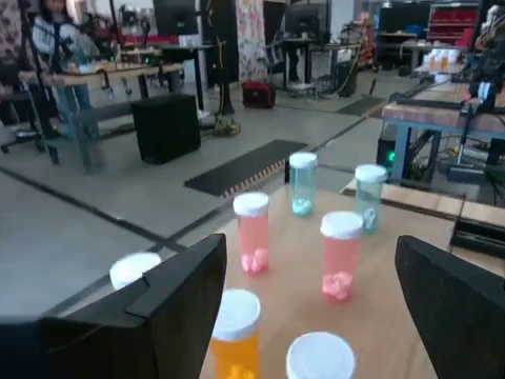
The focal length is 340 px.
Q1. If the gripper moved straight forward, would it pass the white cap at 319,356 at a distance of more than 0.04 meters?
1. No 2. Yes
A1. 2. Yes

Q2. Horizontal direction for moving the white cap at 319,356 to the orange bottle? (left/right)
1. left 2. right
A2. 1. left

Q3. With this view, which vertical direction should the gripper go to line up with the orange bottle?
1. down 2. up
A3. 1. down

